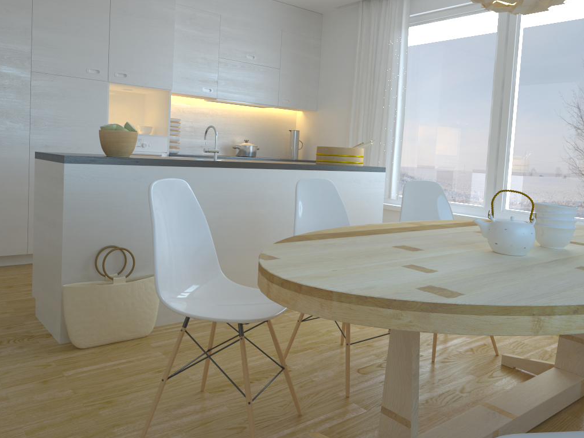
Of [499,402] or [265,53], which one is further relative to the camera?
[265,53]

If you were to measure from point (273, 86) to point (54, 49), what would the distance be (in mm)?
2365

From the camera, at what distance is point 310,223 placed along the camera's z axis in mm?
2562

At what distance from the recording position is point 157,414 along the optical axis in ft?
6.50

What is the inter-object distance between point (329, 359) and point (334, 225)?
2.20 ft

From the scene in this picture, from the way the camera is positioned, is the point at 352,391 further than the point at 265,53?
No

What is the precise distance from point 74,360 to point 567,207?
220 cm

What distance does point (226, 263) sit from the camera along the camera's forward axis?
316 cm

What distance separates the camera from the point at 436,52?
4.86 meters

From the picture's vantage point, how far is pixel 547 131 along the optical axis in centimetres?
410

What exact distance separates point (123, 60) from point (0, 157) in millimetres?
1279

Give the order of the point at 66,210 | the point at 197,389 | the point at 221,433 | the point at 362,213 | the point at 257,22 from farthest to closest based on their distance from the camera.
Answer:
the point at 257,22, the point at 362,213, the point at 66,210, the point at 197,389, the point at 221,433

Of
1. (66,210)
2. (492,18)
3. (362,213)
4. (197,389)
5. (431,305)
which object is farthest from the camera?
(492,18)

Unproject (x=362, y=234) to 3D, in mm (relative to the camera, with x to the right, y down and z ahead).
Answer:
(266, 59, 1930)

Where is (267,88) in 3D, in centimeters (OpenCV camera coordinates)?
(-27, -146, 559)

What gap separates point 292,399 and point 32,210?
9.66ft

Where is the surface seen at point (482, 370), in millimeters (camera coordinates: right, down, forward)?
(942, 746, 2569)

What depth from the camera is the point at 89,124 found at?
4.25 meters

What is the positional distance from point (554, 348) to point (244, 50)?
13.2ft

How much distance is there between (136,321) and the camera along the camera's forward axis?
106 inches

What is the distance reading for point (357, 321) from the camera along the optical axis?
3.63 ft

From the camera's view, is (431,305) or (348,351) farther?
(348,351)

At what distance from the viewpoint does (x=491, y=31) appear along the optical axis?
14.5 feet
